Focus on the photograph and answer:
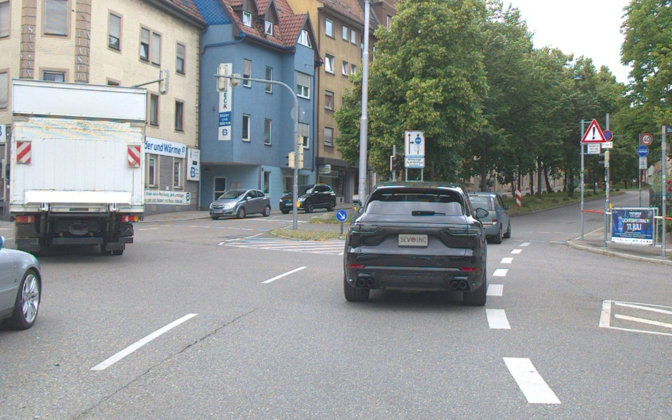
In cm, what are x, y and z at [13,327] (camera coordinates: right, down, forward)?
(-323, 112, 780)

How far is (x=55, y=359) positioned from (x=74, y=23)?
3178 centimetres

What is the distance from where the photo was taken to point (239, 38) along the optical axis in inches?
1805

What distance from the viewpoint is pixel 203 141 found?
4661cm

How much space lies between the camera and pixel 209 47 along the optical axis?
153 ft

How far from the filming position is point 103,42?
37.0m

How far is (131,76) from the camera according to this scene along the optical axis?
39.5m

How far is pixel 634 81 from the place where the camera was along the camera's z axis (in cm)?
4285

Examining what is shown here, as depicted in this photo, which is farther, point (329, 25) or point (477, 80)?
point (329, 25)

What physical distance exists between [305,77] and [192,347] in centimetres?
4540

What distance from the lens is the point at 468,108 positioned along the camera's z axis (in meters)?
34.7

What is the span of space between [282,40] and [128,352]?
1776 inches

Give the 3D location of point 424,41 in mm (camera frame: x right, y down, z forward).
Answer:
(4133, -7552, 34921)

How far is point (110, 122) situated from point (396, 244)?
8.36 m

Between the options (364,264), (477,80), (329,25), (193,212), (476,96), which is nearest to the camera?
(364,264)

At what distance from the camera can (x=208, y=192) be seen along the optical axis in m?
49.7

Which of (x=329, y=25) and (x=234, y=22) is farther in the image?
(x=329, y=25)

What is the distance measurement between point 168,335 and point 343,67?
171 ft

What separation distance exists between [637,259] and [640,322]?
1047cm

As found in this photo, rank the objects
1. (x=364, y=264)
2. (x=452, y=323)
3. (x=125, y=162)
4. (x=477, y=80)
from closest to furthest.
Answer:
1. (x=452, y=323)
2. (x=364, y=264)
3. (x=125, y=162)
4. (x=477, y=80)

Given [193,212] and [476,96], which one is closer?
[476,96]

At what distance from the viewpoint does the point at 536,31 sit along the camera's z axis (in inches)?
1885

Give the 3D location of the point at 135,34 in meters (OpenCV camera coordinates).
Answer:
(-10.45, -8.74, 39.70)
